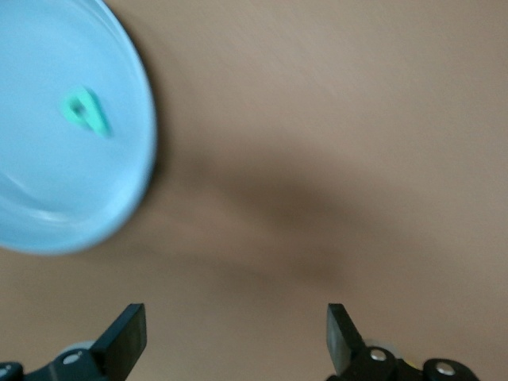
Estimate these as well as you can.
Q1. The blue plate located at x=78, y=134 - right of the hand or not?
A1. No

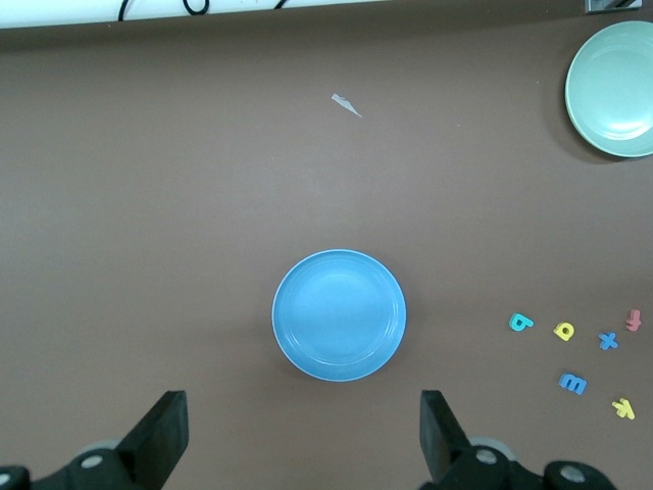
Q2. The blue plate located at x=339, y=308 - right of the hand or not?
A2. Yes

